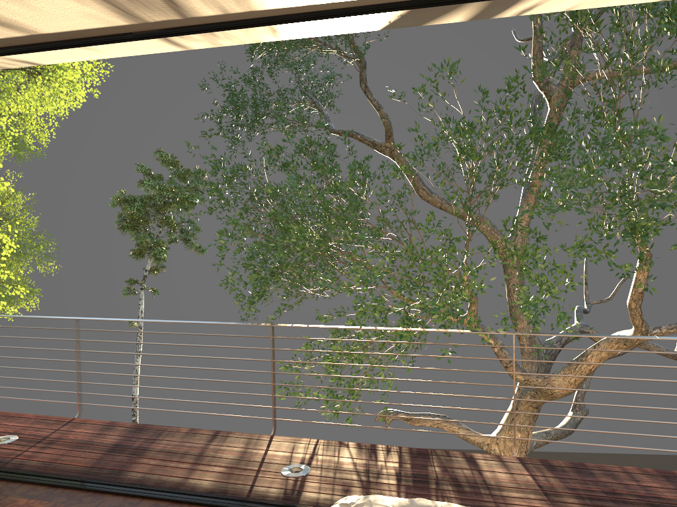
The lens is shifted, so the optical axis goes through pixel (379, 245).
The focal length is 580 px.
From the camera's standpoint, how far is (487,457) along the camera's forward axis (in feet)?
11.8

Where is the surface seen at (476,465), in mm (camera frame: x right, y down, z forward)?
(580, 1323, 3503)

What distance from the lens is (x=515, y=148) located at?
6201 mm

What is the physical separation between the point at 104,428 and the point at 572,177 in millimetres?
5986

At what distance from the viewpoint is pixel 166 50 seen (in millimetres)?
3823

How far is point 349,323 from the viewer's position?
654 cm

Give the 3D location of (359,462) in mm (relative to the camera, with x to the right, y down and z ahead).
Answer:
(-120, 1331, 3569)

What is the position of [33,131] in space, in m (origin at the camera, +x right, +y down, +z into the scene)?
(-7.53, -2.47, 12.73)

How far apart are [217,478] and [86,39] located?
8.35 ft

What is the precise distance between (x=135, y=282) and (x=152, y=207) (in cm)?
285

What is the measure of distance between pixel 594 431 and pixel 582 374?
265 inches

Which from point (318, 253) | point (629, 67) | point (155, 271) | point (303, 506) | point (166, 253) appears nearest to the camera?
point (303, 506)

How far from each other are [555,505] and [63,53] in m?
3.91

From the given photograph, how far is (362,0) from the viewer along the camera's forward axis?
8.60ft

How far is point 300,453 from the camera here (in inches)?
146

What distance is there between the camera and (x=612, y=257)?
6.72 m

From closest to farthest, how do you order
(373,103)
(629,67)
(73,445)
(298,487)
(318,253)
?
(298,487) → (73,445) → (629,67) → (318,253) → (373,103)

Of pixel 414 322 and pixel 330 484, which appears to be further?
pixel 414 322

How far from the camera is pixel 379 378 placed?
390cm

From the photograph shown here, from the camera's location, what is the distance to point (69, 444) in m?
3.94

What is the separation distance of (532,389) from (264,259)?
5463 mm

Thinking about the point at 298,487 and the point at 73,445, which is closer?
the point at 298,487

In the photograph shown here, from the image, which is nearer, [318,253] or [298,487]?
[298,487]
